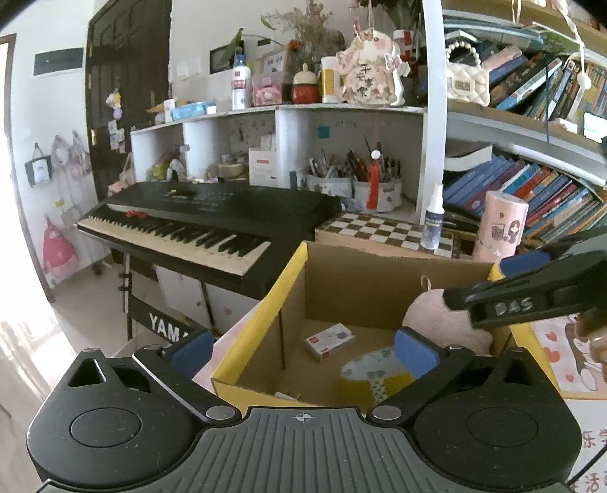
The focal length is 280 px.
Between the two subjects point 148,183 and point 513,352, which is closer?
point 513,352

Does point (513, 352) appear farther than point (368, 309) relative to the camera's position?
No

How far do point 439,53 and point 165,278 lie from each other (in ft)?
4.493

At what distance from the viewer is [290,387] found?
0.285 m

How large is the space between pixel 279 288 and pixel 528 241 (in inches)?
24.66

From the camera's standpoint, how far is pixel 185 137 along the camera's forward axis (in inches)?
33.75

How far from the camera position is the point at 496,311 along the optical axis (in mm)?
130

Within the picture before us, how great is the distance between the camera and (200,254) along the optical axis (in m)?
0.544

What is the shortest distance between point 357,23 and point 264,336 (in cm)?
83.6

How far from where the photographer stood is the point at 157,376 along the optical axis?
0.233 feet

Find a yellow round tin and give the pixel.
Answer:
(374, 374)

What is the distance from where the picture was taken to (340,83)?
0.564m

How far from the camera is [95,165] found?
173.9cm

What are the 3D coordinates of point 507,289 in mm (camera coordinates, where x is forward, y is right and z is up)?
(123, 107, -15)

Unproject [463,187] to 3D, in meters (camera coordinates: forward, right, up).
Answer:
(0.581, 0.374, 0.174)

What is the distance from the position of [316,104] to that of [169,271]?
98.8 cm

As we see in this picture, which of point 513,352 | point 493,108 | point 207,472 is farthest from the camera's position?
point 493,108

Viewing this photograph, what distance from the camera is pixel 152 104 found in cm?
117.4
